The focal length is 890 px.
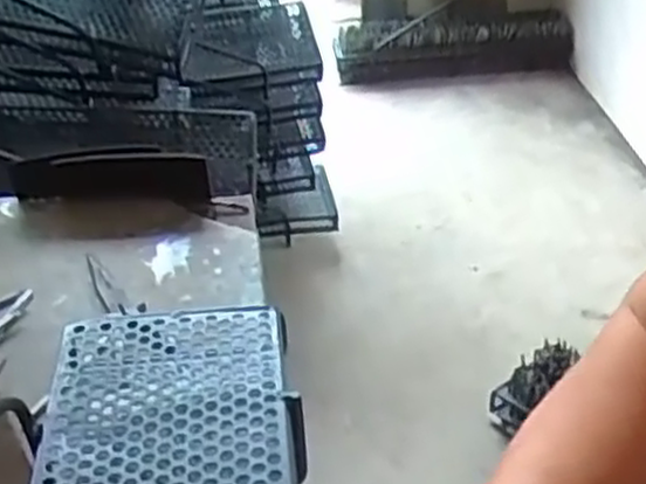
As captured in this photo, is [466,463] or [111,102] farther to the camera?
[466,463]

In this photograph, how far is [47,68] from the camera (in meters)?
1.067

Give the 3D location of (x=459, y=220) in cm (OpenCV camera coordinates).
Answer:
(26.6, -4.2, 173.1)

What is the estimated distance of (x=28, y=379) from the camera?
663 mm

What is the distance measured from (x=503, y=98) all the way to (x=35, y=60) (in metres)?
1.382

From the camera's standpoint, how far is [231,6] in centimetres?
146.5

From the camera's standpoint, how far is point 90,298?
29.19 inches

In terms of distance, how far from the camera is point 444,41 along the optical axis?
2.262 m

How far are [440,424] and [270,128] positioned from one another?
578 mm

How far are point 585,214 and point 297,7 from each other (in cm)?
73.8

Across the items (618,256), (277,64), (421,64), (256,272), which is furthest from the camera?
(421,64)

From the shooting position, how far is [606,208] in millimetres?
1808

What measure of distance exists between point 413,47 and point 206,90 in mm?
986

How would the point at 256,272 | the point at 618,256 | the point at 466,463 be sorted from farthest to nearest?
1. the point at 618,256
2. the point at 466,463
3. the point at 256,272

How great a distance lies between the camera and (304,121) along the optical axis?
1552 millimetres

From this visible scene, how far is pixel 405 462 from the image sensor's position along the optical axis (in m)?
1.261

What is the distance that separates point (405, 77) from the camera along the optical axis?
2.257 m

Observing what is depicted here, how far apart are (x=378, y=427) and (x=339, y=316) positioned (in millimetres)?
274

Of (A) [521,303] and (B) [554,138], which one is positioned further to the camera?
(B) [554,138]

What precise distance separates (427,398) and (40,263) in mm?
750

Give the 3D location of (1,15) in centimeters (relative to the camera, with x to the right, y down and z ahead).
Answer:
(-36.4, -25.7, 100.3)

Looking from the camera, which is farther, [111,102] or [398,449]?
[398,449]

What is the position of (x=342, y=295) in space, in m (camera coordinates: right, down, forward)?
(0.035, 0.095, 1.588)
